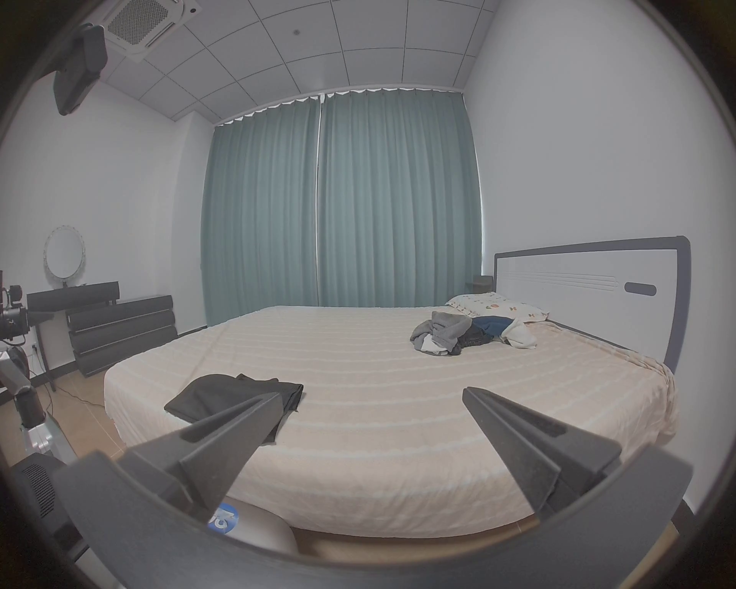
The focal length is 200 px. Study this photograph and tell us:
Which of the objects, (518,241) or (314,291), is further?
(314,291)

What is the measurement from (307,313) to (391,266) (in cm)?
93.7

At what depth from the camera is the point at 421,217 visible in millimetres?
1851

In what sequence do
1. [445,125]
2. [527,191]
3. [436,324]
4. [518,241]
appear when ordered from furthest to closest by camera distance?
[445,125], [518,241], [527,191], [436,324]

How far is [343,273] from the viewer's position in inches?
78.47

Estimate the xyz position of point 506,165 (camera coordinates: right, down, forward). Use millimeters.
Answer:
(1115, -1036, 1214)

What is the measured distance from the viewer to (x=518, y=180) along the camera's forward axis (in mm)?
1112

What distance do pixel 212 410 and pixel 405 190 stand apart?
2.100 m

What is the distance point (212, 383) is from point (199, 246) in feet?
8.303

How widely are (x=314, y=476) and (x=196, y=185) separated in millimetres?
3133

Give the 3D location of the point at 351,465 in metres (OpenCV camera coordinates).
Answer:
(-0.027, 0.285, 0.271)

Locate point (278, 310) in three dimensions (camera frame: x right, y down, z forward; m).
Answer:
(-0.756, 0.127, 1.609)

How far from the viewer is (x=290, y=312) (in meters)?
1.503

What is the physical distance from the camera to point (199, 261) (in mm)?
2070

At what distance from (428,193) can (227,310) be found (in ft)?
8.731

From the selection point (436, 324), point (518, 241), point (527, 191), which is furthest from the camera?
point (518, 241)

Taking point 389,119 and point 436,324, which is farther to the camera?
point 389,119

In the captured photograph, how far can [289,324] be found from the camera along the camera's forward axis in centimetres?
114.0

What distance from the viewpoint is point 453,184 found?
1.771 m

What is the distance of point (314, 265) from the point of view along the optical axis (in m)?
2.002

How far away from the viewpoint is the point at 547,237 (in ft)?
3.006

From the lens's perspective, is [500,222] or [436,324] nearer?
[436,324]

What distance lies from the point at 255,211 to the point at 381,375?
2.259m
